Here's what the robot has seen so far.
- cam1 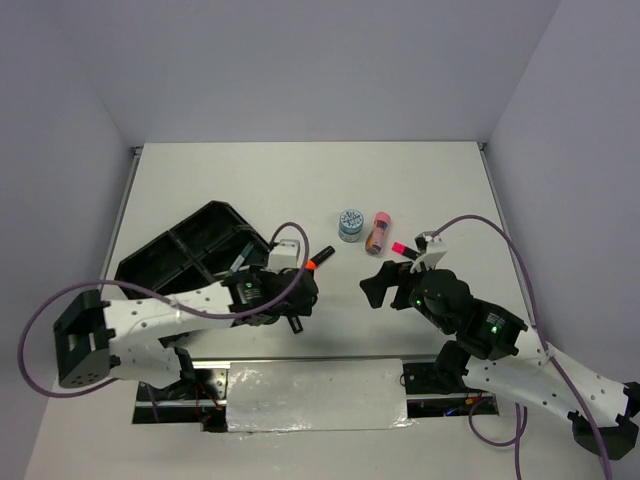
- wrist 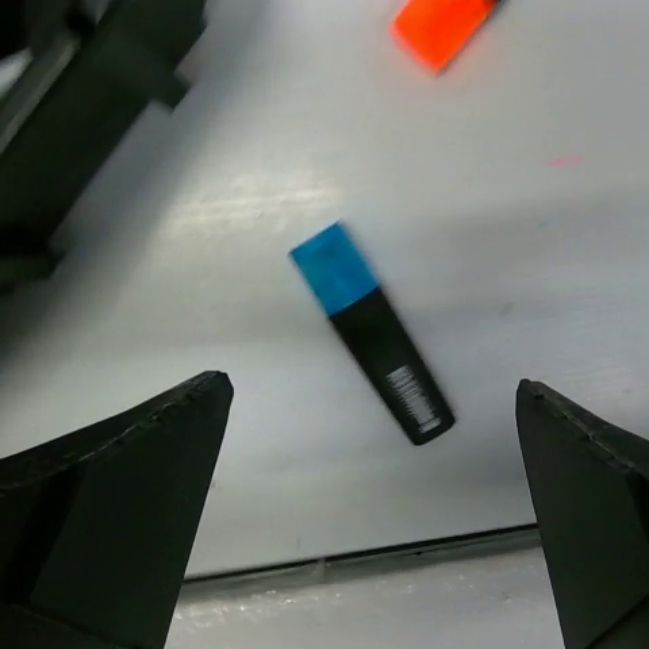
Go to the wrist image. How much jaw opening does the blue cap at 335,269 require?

~1.0 inches

